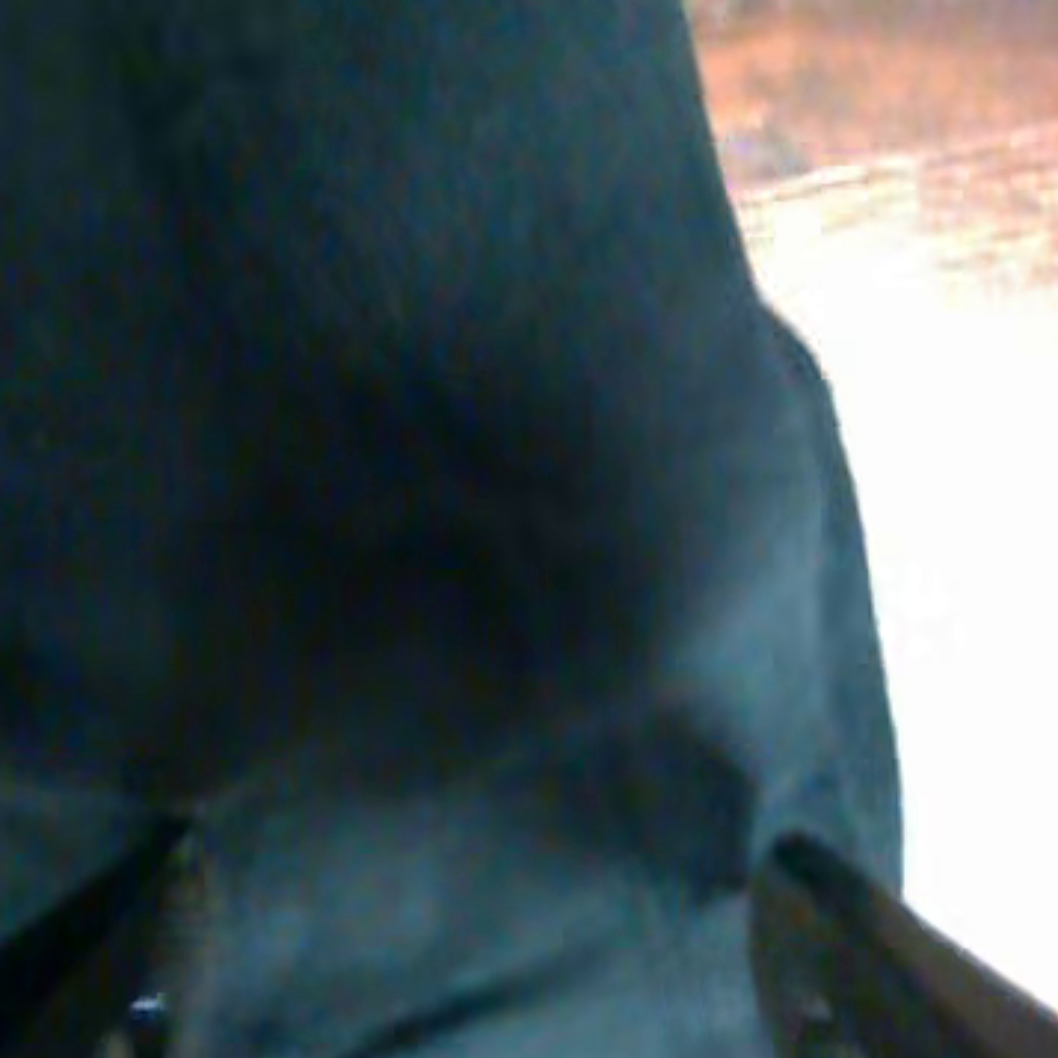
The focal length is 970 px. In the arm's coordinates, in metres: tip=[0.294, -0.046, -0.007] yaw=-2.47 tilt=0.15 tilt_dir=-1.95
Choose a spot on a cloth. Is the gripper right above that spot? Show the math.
Cloth: pixel (428, 594)
Going straight down, the gripper lands at: (472, 852)
Error right in the image ≈ -0.004 m
Error up in the image ≈ 0.029 m
Image right, in the arm's axes = (cos(yaw), sin(yaw)) = (cos(-2.47), sin(-2.47)) = (-0.783, -0.622)
Image up, in the arm's axes = (-sin(yaw), cos(yaw)) = (0.622, -0.783)
Move = error right × image right + error up × image up = -0.004 × (-0.783, -0.622) + 0.029 × (0.622, -0.783) = (0.021, -0.020) m
Goal = tip + move = (0.294, -0.046) + (0.021, -0.020) = (0.315, -0.066) m
Distance to move = √(0.021² + (-0.020)²) = 0.029 m
Lined up (within 0.02 m)? 0.029 ≥ 0.02, so no
